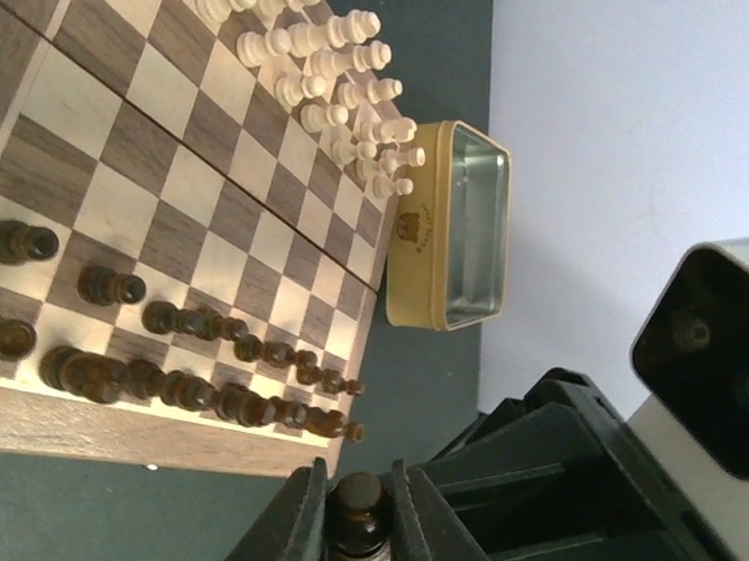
Could you work out how far sideways the hand must move to line up with the round-headed dark pawn at column 11, row 242? Roughly is fine.
11 cm to the left
I need the approach-axis distance from the fingertips to the round-headed dark pawn at column 11, row 242. Roughly is fine.
9 cm
